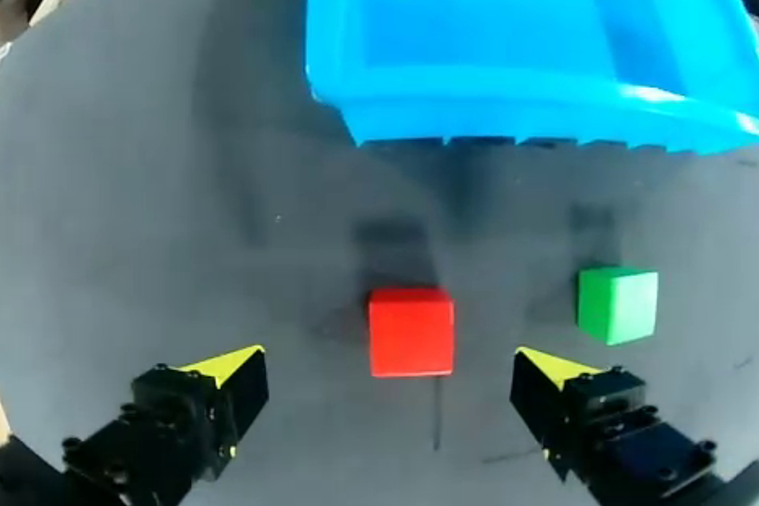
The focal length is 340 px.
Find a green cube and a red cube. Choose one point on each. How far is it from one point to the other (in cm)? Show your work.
Green cube: at (617, 294), depth ≈ 11.6 cm
Red cube: at (411, 318), depth ≈ 11.7 cm
Difference in the image plane ≈ 8.6 cm
Depth difference = 11.7 − 11.6 = 0.1 cm
Total distance = √(difference in the image plane² + depth difference²) = √(8.6² + 0.1²) = 8.6 cm
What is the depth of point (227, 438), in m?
0.07
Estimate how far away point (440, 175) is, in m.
0.15
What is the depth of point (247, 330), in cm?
14.4
